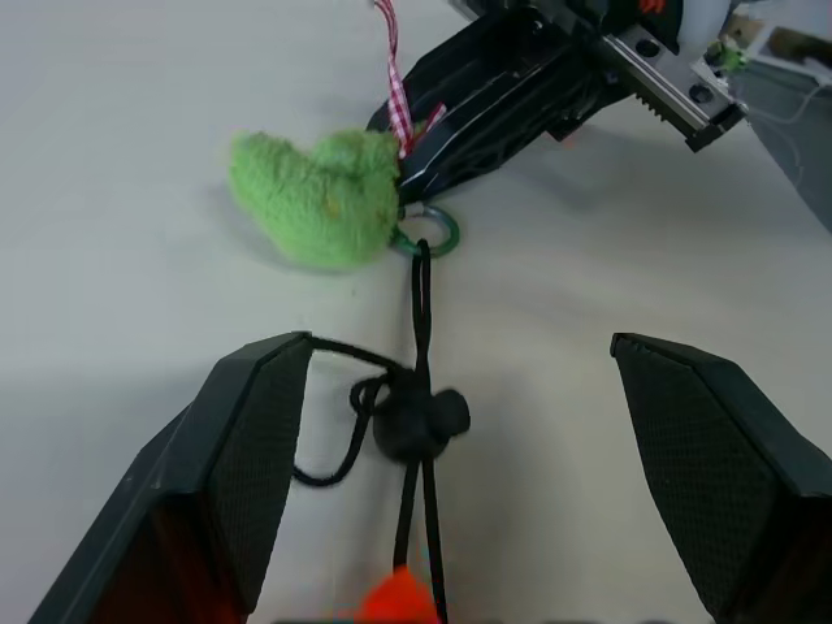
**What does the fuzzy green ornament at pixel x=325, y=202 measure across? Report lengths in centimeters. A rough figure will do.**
4

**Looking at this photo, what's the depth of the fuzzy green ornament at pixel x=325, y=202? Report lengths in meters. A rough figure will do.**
0.13

